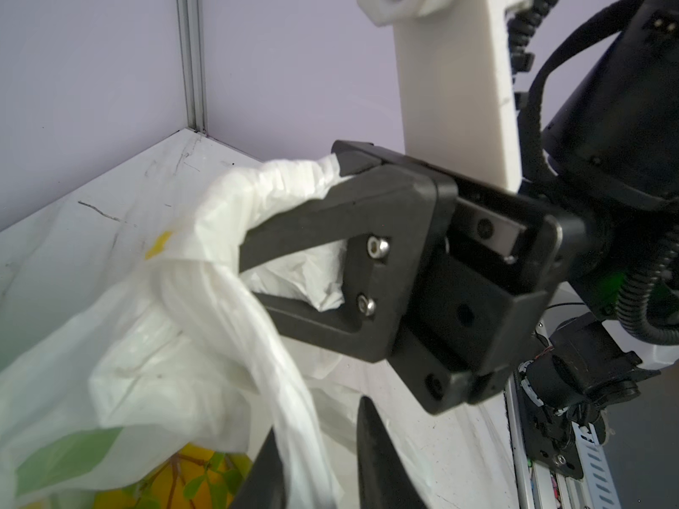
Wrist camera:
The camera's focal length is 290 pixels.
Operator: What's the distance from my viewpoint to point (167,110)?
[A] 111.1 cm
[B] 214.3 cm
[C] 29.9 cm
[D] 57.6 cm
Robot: [D]
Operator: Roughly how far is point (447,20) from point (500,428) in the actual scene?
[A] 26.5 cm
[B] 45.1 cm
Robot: [B]
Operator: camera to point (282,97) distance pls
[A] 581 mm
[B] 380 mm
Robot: [A]
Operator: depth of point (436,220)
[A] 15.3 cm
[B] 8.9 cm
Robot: [B]
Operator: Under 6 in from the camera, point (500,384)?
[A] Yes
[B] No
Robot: [A]
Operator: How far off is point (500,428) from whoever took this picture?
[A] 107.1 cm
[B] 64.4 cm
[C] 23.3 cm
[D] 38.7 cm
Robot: [D]
